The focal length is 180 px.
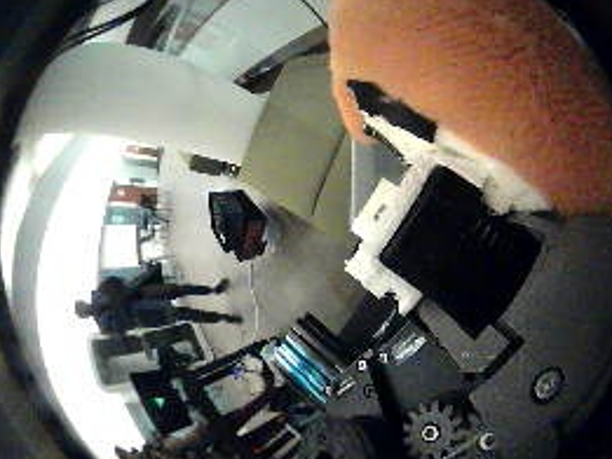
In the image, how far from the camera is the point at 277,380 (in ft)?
3.380

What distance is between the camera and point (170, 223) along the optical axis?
165.95 inches

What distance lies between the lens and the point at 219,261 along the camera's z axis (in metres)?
2.092

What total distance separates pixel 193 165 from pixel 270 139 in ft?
4.585

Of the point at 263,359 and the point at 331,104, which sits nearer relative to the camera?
the point at 331,104

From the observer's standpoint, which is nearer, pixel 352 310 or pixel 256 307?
pixel 352 310

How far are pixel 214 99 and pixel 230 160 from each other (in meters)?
0.433

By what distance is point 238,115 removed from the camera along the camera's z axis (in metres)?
1.018

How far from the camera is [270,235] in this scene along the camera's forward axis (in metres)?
1.465

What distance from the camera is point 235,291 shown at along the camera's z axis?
1.850m

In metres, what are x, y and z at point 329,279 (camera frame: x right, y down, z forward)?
(0.150, 0.331, 1.118)

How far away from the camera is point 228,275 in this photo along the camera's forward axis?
1.936m

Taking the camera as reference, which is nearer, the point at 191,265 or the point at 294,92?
the point at 294,92

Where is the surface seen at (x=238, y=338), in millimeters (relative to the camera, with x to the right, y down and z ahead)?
(-859, 1327, 1886)

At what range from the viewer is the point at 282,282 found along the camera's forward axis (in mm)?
1383

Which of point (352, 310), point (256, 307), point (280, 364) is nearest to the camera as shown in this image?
point (280, 364)

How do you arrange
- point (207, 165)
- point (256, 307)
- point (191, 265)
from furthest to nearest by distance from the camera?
point (191, 265) → point (207, 165) → point (256, 307)

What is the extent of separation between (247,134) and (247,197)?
0.458 meters

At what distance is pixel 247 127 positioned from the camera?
1.109 m

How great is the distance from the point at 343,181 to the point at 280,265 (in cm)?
100.8

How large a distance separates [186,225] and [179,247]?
791 millimetres

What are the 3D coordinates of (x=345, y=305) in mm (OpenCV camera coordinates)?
(246, 486, 1044)

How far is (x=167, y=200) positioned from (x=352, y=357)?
6301mm
